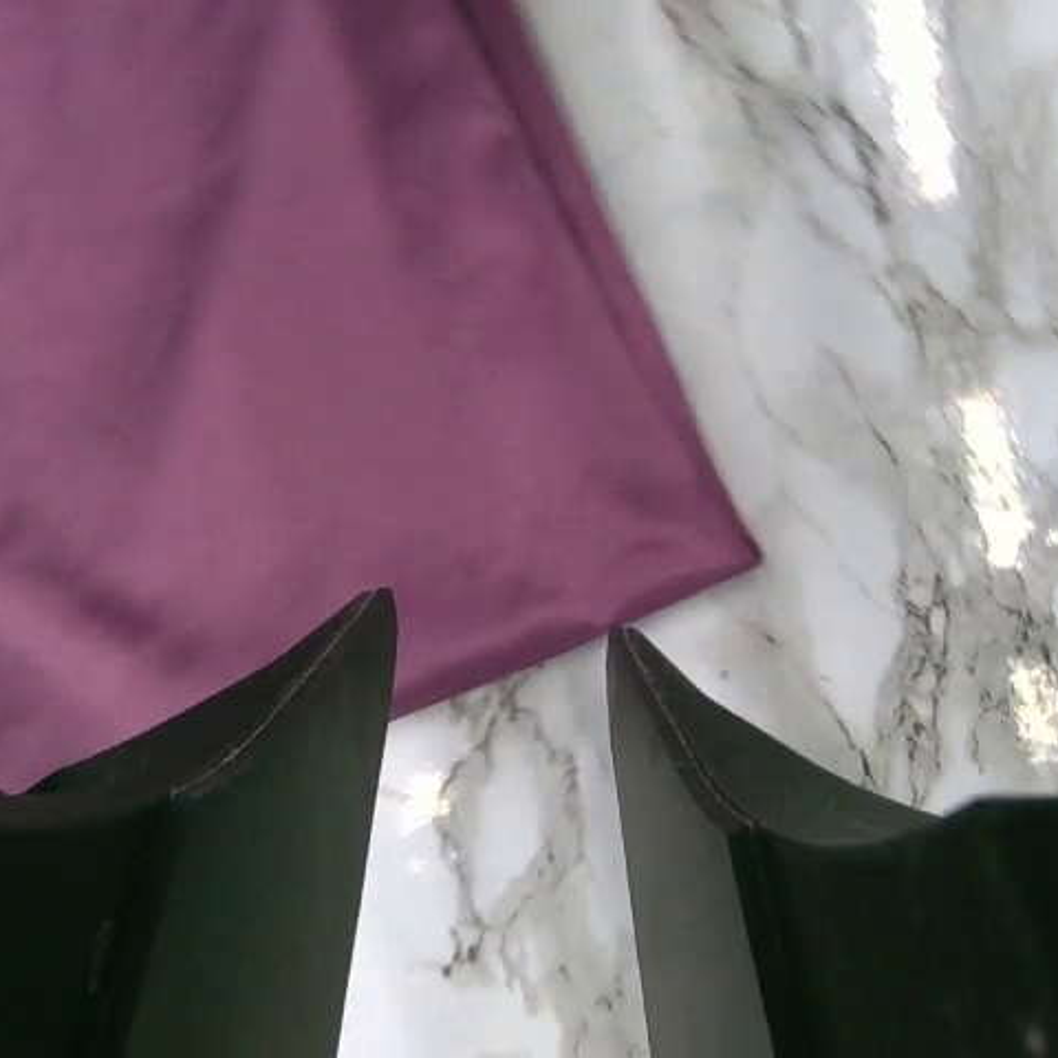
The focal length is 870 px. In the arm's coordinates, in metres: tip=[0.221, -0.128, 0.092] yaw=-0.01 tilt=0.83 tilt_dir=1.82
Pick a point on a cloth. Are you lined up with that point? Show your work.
Cloth: pixel (228, 314)
Where the gripper would land if it went straight down: (578, 592)
Gap right in the image ≈ -0.099 m
Gap up in the image ≈ 0.074 m
Image right, in the arm's axes = (cos(yaw), sin(yaw)) = (cos(-0.01), sin(-0.01)) = (1.000, -0.010)
Image up, in the arm's axes = (-sin(yaw), cos(yaw)) = (0.010, 1.000)
Move = gap right · image right + gap up · image up = -0.099 · (1.000, -0.010) + 0.074 · (0.010, 1.000) = (-0.098, 0.075) m
Goal = tip + move = (0.221, -0.128) + (-0.098, 0.075) = (0.123, -0.053) m
Length of the move = √((-0.098)² + 0.075²) = 0.123 m
Lined up (within 0.02 m)? 0.123 ≥ 0.02, so no
